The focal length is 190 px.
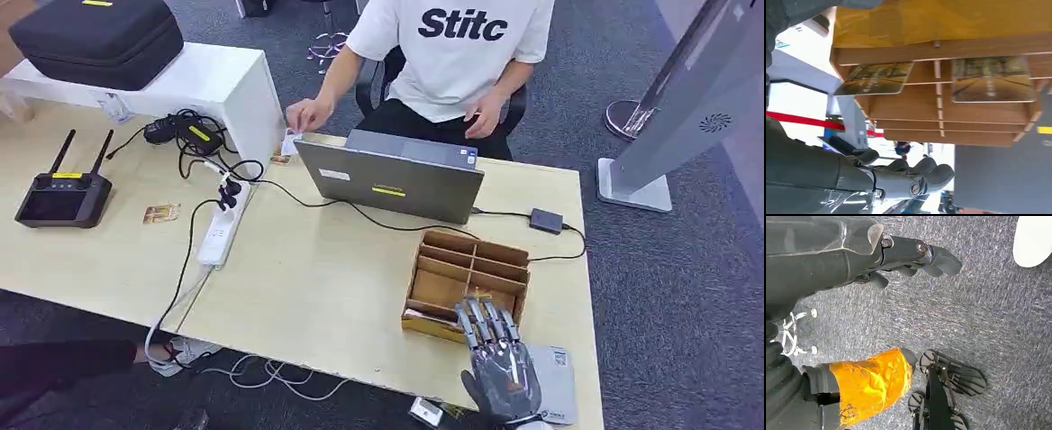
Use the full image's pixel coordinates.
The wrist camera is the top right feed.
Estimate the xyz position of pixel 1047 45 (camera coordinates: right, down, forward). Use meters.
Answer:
(0.090, -0.040, 0.129)

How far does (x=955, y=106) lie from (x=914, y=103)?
0.055 meters

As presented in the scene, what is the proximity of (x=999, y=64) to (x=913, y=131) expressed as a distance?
190mm

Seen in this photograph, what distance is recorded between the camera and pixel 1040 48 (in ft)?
0.426

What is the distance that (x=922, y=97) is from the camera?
268mm

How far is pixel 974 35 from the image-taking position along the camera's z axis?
0.137 meters

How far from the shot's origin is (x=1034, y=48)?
5.13 inches

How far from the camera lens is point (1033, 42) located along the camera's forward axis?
5.17 inches

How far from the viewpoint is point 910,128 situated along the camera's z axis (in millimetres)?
294

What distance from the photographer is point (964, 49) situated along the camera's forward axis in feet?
0.452

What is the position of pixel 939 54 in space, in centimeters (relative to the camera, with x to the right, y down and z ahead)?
(2.2, -3.8, 14.0)

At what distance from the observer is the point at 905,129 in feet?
0.977

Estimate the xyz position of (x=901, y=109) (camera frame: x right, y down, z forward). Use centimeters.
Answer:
(-1.1, 0.4, 26.6)

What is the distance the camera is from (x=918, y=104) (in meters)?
0.265

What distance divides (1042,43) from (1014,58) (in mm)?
18
